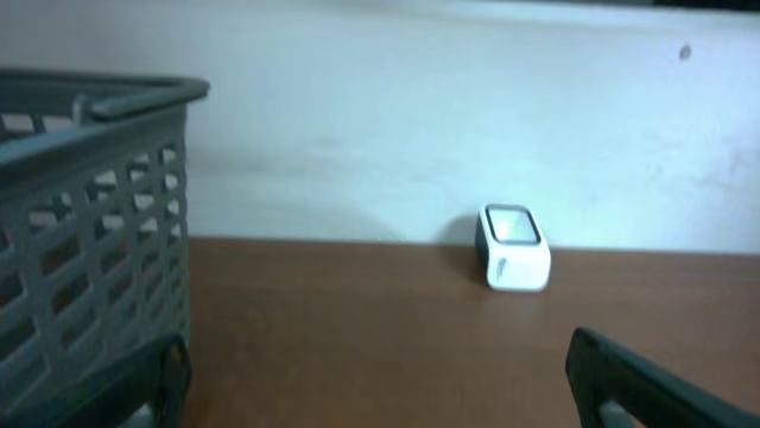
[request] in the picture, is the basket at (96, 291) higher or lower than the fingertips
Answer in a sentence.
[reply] In the picture, the basket at (96, 291) appears higher than the fingertips.
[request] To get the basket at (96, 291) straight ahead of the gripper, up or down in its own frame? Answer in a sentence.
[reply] It's down in the gripper's frame.
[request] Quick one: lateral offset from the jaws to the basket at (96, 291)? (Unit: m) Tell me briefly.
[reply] Probably 0.16 meters left.
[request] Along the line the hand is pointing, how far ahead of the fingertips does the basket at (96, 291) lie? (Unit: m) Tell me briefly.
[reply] Looks like 0.10 meters.
